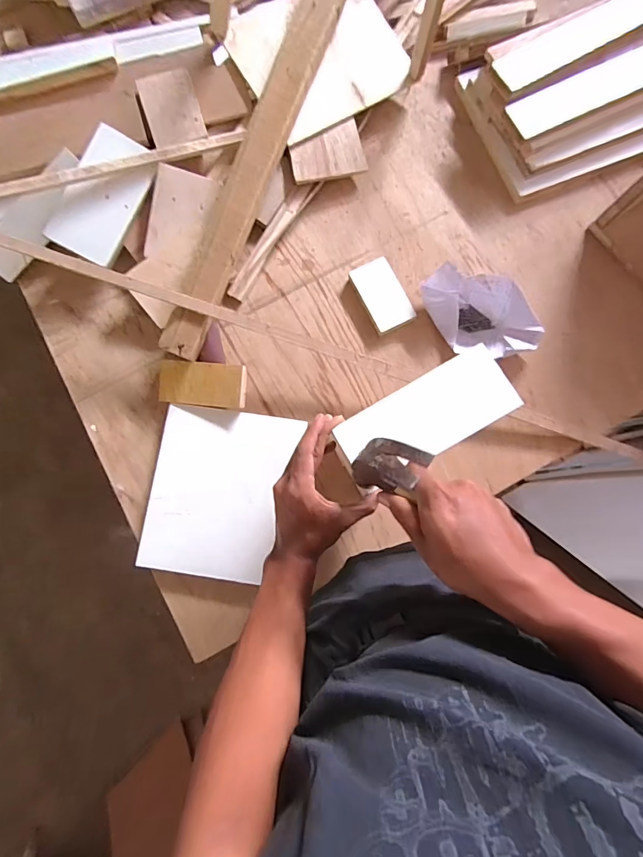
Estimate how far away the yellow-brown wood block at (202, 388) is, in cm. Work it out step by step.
Edges: (158, 381), (246, 388)
Real size ≈ 13.2 cm
Apparent size = √((246 − 158)² + (388 − 381)²) = 88 px
Focal length ≈ 440 px
Depth = focal length × real size / apparent size = 440 × 13.2 / 88 = 66.0 cm
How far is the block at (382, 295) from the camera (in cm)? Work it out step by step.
Edges: (365, 263), (399, 327)
Real size ≈ 11.2 cm
Apparent size = √((399 − 365)² + (327 − 263)²) = 72 px
Depth = focal length × real size / apparent size = 440 × 11.2 / 72 = 68.4 cm
